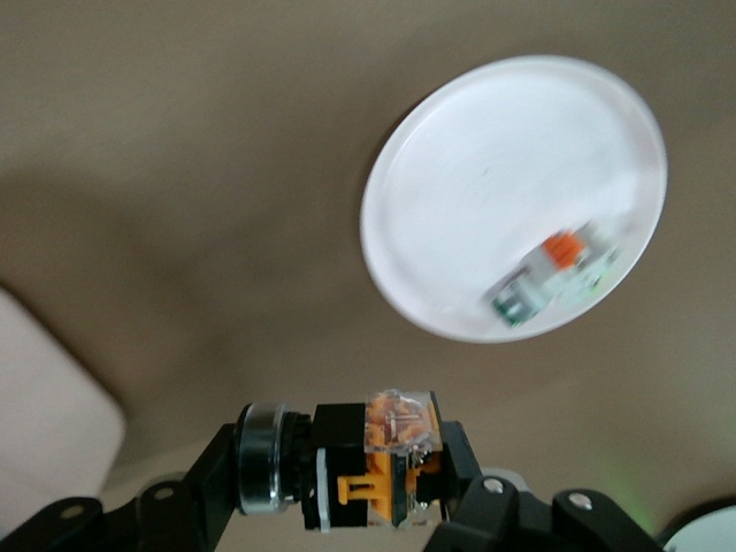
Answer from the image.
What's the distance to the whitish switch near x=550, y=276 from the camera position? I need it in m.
0.287 meters
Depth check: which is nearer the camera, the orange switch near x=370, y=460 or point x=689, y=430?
the orange switch near x=370, y=460
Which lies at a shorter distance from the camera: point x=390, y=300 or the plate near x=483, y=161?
the plate near x=483, y=161
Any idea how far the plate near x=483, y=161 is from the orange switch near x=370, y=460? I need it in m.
0.201 meters
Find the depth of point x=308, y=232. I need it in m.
0.302 meters
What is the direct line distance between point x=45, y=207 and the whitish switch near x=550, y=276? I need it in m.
0.334 meters
